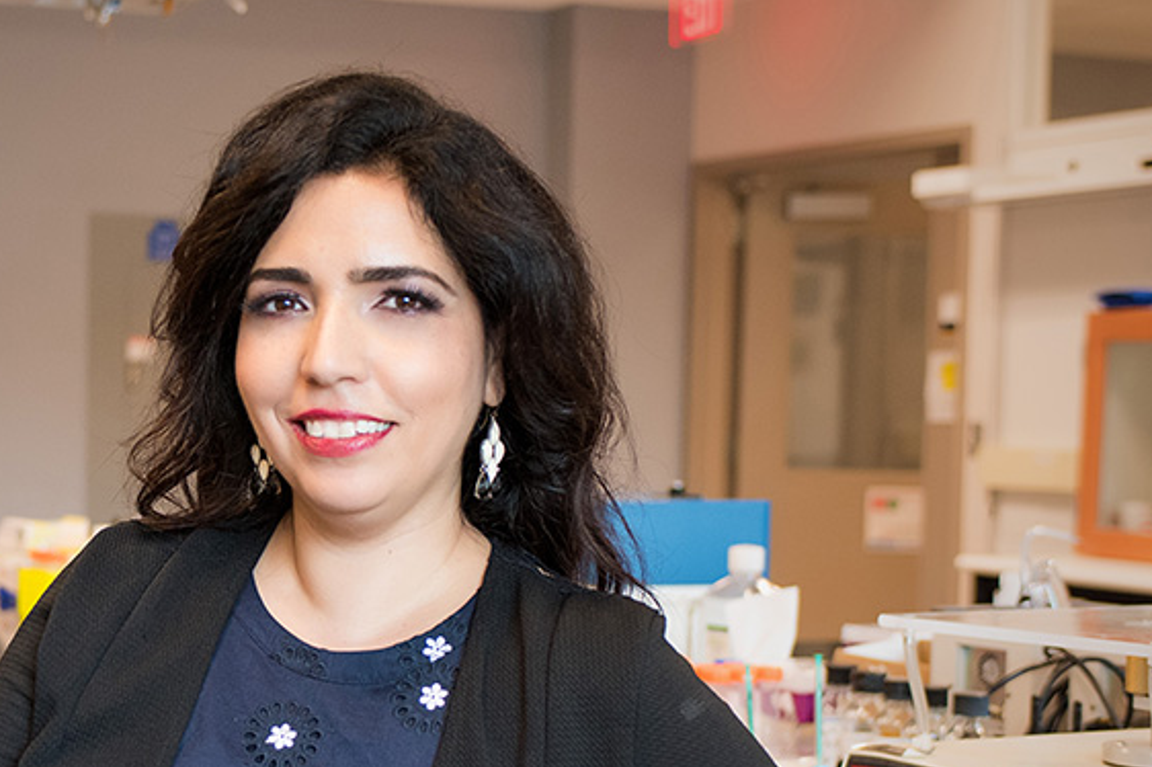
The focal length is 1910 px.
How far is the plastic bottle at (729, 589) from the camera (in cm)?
266.2
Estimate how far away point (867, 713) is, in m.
2.58
